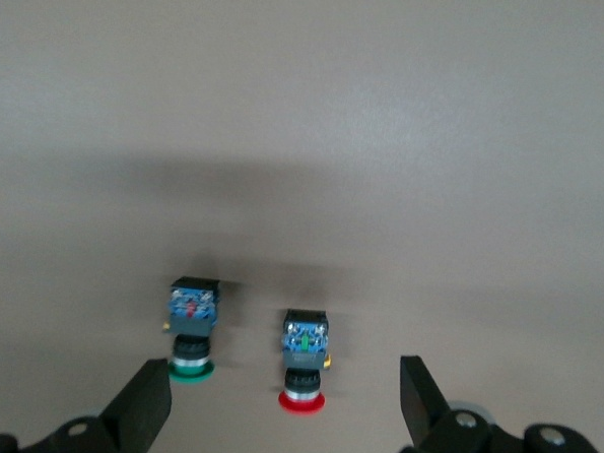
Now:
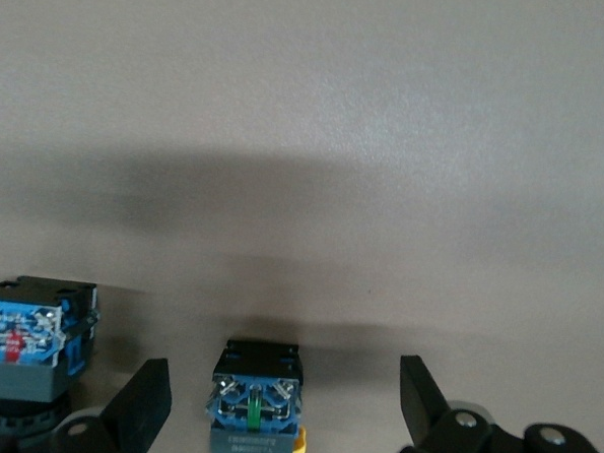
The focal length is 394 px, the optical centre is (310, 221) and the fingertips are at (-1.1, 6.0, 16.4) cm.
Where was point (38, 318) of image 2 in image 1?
[201, 296]
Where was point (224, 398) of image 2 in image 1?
[290, 334]
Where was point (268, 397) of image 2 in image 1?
[311, 334]
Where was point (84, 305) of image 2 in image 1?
[216, 290]
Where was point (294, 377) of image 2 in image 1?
[324, 324]
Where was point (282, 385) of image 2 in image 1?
[318, 328]
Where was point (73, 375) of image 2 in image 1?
[213, 325]
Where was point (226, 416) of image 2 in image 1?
[291, 344]
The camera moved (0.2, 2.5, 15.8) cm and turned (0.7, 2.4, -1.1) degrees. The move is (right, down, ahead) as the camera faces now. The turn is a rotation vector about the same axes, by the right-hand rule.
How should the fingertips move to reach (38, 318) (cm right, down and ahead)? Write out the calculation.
Same point in image 1: (201, 296)
Lens distortion: small
Corrected for the turn = (201, 296) rotated by (-0.7, -2.4, 1.1) degrees = (181, 300)
Parallax in x = 181 − 38 = 143 px
Pixels from centre = 181 − 310 = -129 px
Depth = (focal length × move right − pixels from centre × move ahead) ÷ parallax = (394 × 0.2 − (-129) × 15.8) ÷ 143 = (78.8 − (-2038.2)) ÷ 143 = 2117 ÷ 143 = 14.8 cm
Right of the camera ≈ -10.4 cm
Down from the camera ≈ 3.7 cm
From the fingertips = (right, down, depth) − fingertips = (-10.4, 3.7, 14.8) − (-1.1, 6.0, 16.4) = (-9.3, -2.3, -1.6) cm
Would the fingertips close on that exact spot? no
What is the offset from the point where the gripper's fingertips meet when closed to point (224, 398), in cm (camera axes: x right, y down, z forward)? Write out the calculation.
Same point in image 1: (290, 334)
Lens distortion: small
Corrected for the turn = (290, 334) rotated by (-0.7, -2.4, 1.1) degrees = (271, 339)
Parallax in y = 339 − 398 = -59 px
Pixels from centre = 339 − 221 = 118 px
Depth = (focal length × move down − pixels from centre × move ahead) ÷ parallax = (394 × 2.5 − 118 × 15.8) ÷ (-59) = (985 − 1864.4) ÷ (-59) = -879.4 ÷ (-59) = 14.9 cm
Right of the camera = (x − centre x) × depth ÷ focal length = (224 − 310) × 14.9 ÷ 394 = -3.3 cm
Down from the camera = (y − centre y) × depth ÷ focal length = (398 − 221) × 14.9 ÷ 394 = 6.7 cm
From the fingertips = (right, down, depth) − fingertips = (-3.3, 6.7, 14.9) − (-1.1, 6.0, 16.4) = (-2.2, 0.7, -1.5) cm
Would the fingertips close on that exact spot? maybe
